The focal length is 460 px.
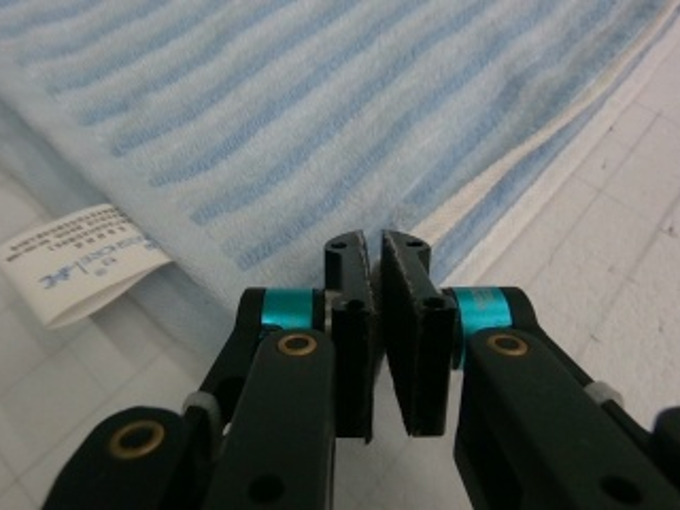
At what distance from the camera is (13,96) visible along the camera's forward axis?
15.3 cm

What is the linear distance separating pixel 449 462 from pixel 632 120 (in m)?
0.138

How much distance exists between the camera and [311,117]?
153 millimetres

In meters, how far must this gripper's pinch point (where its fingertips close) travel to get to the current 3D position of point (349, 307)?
0.033

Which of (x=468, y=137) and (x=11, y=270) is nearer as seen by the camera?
(x=11, y=270)

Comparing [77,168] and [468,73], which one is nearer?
[77,168]

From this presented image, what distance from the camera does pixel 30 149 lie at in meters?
0.144

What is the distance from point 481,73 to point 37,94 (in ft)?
0.520

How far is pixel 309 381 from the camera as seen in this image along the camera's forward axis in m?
0.061

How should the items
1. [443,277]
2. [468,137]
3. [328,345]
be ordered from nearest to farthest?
[328,345] < [443,277] < [468,137]

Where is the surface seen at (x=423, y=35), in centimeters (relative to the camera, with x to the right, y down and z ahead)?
(3.3, -8.7, 18.4)

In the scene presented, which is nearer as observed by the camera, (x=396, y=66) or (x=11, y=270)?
(x=11, y=270)

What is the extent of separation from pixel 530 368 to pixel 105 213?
119 millimetres

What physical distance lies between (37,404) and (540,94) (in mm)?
185

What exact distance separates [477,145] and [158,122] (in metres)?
0.106

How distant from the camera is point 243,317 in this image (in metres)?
0.083

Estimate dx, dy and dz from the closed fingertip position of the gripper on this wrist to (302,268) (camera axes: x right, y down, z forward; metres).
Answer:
(-0.015, -0.003, 0.014)

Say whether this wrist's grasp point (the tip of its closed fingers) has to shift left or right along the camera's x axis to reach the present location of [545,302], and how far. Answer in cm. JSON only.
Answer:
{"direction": "right", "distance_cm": 5.1}

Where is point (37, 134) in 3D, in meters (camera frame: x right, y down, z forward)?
(-0.099, -0.039, 0.146)

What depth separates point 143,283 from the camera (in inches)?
4.83

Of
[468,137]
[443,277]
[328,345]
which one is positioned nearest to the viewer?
[328,345]

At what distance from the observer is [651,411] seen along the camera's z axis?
4.55 inches

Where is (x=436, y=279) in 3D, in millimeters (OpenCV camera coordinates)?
(26, 7, 125)

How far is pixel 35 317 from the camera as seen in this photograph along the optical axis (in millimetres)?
117

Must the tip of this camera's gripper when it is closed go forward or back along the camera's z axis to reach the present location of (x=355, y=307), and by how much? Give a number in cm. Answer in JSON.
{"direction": "back", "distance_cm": 3.3}

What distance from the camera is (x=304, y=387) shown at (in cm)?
6.0
